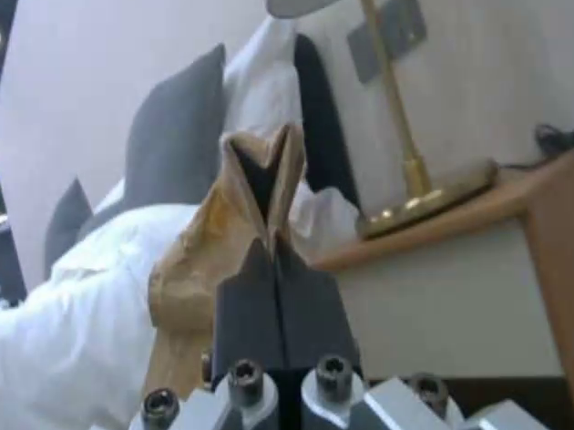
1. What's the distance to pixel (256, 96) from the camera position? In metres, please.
1.047
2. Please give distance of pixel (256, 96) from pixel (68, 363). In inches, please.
25.0
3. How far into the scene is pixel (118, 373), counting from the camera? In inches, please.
23.5
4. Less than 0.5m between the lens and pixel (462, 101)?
no
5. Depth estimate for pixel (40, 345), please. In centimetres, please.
56.5
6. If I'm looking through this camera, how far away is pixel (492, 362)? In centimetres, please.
59.6
